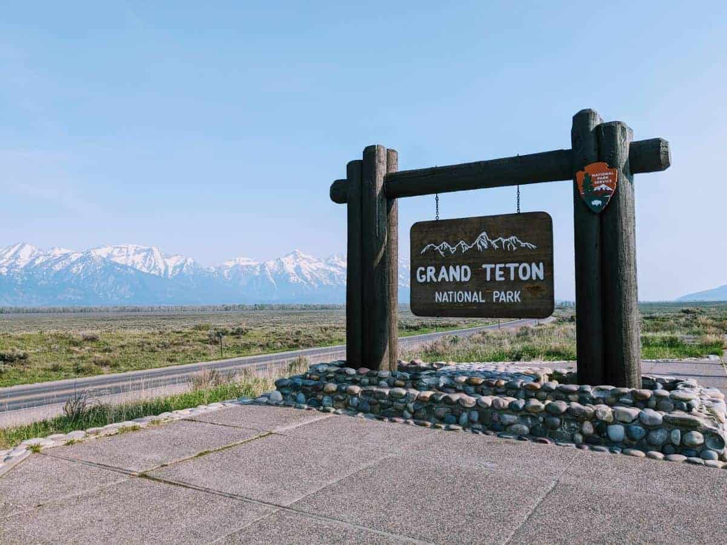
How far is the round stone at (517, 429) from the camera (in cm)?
611.7
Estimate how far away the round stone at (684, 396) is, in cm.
590.2
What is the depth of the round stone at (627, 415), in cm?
561.3
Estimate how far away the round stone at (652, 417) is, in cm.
547.7
